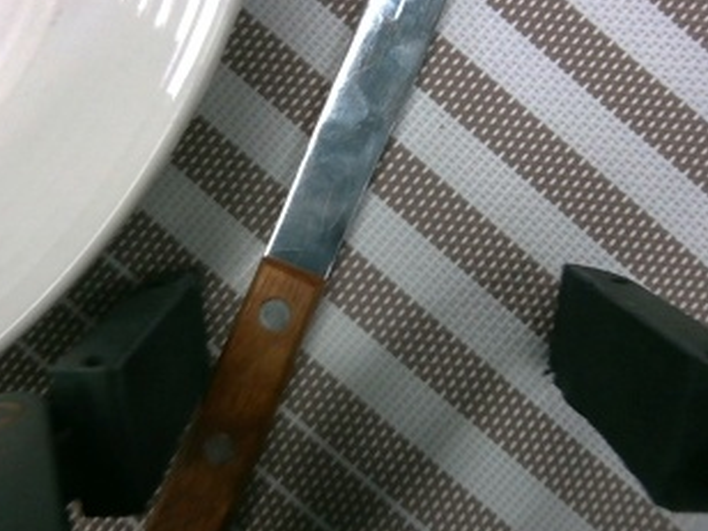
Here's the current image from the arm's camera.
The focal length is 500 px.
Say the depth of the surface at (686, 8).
0.114m

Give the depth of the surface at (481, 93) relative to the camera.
0.113m

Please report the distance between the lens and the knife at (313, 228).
0.114m

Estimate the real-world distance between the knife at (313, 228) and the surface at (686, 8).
0.098m

